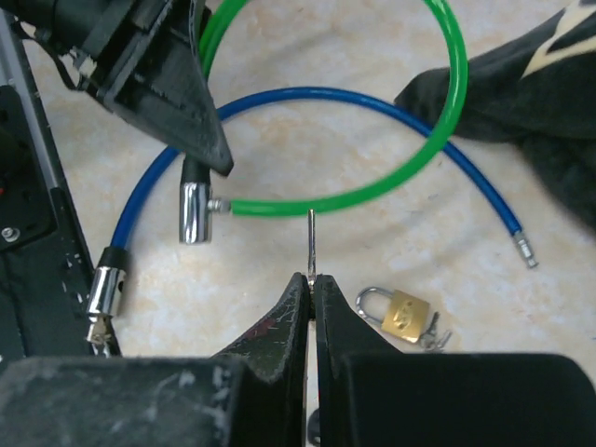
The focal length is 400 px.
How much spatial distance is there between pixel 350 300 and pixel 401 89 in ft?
0.782

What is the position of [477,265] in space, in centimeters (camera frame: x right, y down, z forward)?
(16.0, 3.8, 34.8)

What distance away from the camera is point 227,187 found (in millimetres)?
403

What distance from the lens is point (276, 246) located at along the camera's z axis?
1.226 feet

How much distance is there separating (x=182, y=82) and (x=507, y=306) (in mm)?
308

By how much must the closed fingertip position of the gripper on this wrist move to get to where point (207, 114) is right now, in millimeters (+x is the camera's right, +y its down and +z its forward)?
(-66, -93, 119)

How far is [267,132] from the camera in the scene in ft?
1.393

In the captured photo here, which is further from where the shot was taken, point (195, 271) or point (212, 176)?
point (212, 176)

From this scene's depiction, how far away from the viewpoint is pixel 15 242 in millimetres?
385

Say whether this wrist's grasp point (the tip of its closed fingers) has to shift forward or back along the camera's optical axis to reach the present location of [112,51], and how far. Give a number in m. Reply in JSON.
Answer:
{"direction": "forward", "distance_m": 0.098}

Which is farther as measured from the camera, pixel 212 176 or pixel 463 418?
pixel 212 176

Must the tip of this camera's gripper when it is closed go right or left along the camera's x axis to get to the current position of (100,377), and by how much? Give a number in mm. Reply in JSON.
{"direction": "left", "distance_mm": 23}

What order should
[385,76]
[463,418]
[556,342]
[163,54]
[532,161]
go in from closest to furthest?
[463,418] < [163,54] < [556,342] < [532,161] < [385,76]

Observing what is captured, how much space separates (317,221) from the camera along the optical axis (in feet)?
1.244

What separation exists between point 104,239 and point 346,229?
0.748 ft

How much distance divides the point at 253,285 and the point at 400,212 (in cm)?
15.1

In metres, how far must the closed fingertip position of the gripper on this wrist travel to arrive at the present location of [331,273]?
0.212

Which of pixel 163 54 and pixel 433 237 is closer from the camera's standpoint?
pixel 163 54

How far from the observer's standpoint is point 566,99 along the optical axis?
0.979ft

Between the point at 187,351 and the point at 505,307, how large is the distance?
0.272 m

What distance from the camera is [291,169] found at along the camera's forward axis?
15.91 inches

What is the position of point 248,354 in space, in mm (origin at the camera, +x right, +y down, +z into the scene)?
(-9, 25, 78)

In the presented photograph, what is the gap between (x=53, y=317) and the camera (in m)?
0.362

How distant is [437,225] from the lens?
0.366 m

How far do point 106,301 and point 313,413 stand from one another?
28.7 centimetres

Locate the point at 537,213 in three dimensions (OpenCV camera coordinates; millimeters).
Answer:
(226, -9, 361)

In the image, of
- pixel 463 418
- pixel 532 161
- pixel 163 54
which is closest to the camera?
pixel 463 418
